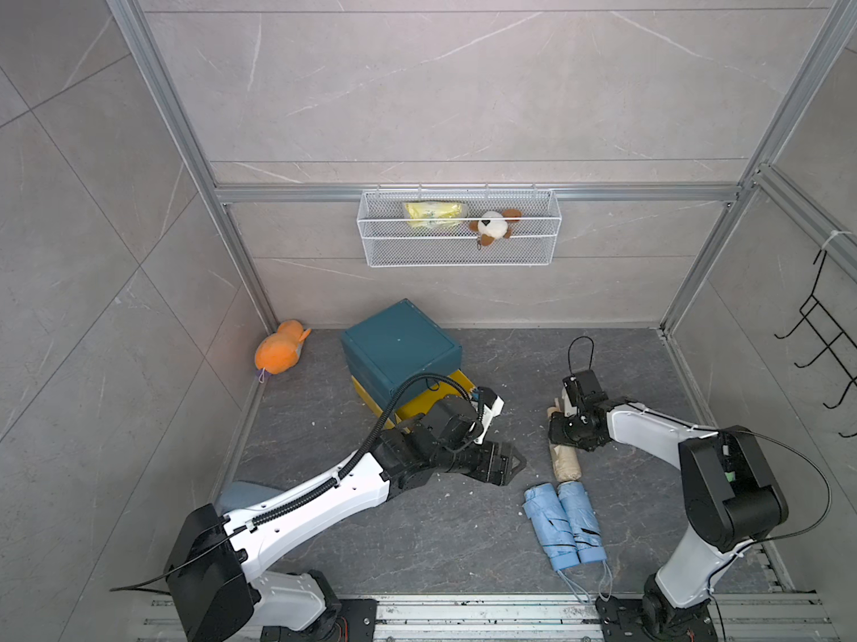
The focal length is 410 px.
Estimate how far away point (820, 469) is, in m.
0.77
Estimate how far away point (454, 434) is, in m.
0.58
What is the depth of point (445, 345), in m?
0.89
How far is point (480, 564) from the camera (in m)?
0.82
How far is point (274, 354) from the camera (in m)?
1.08
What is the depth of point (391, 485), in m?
0.52
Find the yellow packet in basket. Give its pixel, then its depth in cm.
(432, 216), 85.3 cm
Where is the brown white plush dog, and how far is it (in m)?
(490, 226), 0.870 m
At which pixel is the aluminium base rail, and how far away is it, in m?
(545, 638), 0.746 m
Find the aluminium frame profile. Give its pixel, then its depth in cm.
(851, 250), 67.9 cm
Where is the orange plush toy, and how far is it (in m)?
(277, 354), 1.076 m
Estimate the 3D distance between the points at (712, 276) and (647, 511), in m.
0.65
